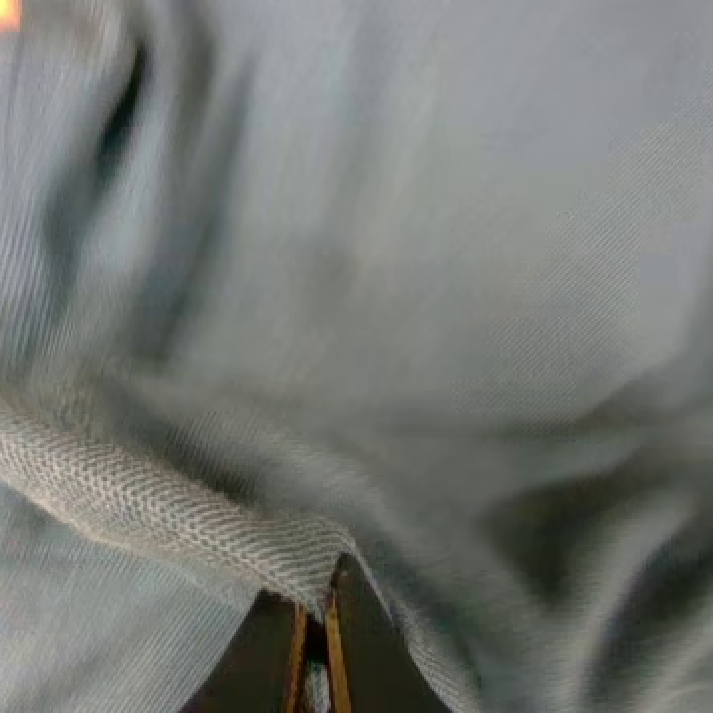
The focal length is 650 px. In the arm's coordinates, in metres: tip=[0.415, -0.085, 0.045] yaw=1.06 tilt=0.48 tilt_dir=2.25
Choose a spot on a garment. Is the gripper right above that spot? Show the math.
Garment: at (210, 294)
Where the gripper would land: (273, 496)
Gap right in the picture ~ -0.015 m
Gap up in the picture ~ 0.047 m
Picture right, in the arm's axes = (cos(yaw), sin(yaw)) = (cos(1.06), sin(1.06)) = (0.489, 0.872)
Picture up, in the arm's axes = (-sin(yaw), cos(yaw)) = (-0.872, 0.489)
Move = gap right * picture right + gap up * picture up = -0.015 * (0.489, 0.872) + 0.047 * (-0.872, 0.489) = (-0.048, 0.010) m
Target = tip + move = (0.415, -0.085) + (-0.048, 0.010) = (0.367, -0.075) m
Distance to move = sqrt((-0.048)**2 + 0.010**2) = 0.049 m
Lined up (within 0.02 m)? 0.049 >= 0.02, so no
